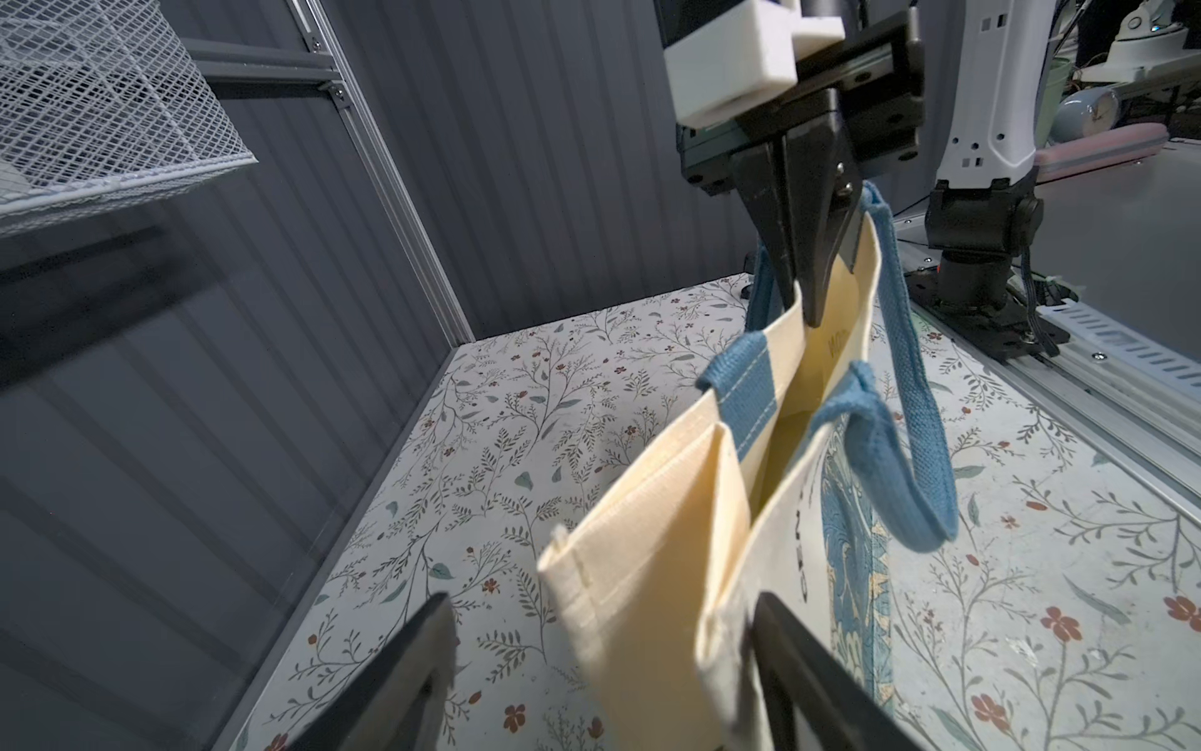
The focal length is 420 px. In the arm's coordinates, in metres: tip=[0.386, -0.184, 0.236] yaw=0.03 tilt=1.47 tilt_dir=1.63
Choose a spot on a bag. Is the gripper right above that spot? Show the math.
Bag: pixel (719, 522)
Spot straight below the gripper: (601, 612)
Error right in the image ~ 0.029 m
Error up in the image ~ 0.005 m
Image right, in the arm's axes = (cos(yaw), sin(yaw)) = (cos(0.03), sin(0.03)) = (1.000, 0.030)
Image up, in the arm's axes = (-sin(yaw), cos(yaw)) = (-0.030, 1.000)
Move = error right * image right + error up * image up = 0.029 * (1.000, 0.030) + 0.005 * (-0.030, 1.000) = (0.029, 0.006) m
Target = tip + move = (0.386, -0.184) + (0.029, 0.006) = (0.415, -0.178) m
Length of the move = sqrt(0.029**2 + 0.006**2) = 0.030 m
Lined up (within 0.02 m)? 0.030 >= 0.02, so no
